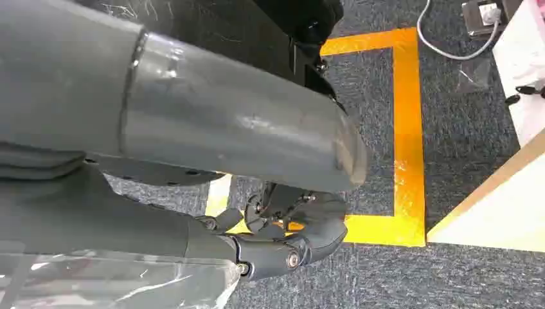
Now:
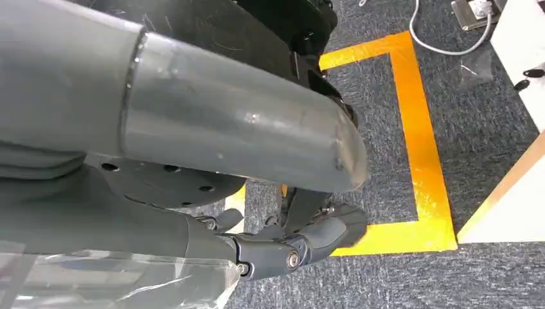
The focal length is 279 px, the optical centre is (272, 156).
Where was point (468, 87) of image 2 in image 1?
[463, 94]
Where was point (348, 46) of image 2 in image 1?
[354, 34]
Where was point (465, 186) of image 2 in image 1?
[443, 189]
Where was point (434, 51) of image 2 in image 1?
[437, 52]
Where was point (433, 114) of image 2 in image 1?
[425, 115]
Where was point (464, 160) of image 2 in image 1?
[446, 164]
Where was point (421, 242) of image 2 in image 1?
[393, 236]
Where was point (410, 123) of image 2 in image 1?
[402, 121]
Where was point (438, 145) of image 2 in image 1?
[424, 146]
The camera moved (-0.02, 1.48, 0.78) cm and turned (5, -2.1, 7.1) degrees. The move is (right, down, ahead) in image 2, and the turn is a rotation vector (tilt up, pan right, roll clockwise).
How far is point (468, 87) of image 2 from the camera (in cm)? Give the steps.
Same point in image 1: (463, 94)
Lens distortion: small
Corrected for the turn = (463, 94) rotated by (-5, 2.1, -7.1) degrees = (467, 94)
Disparity in y = 94 - 87 = 7 px, too small to triangulate
Estimated depth ≈ 72.4 cm
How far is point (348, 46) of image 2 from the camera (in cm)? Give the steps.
Same point in image 1: (354, 34)
Lens distortion: small
Corrected for the turn = (354, 34) rotated by (-5, 2.1, -7.1) degrees = (348, 51)
Disparity in y = 51 - 46 = 5 px, too small to triangulate
Estimated depth ≈ 87.1 cm
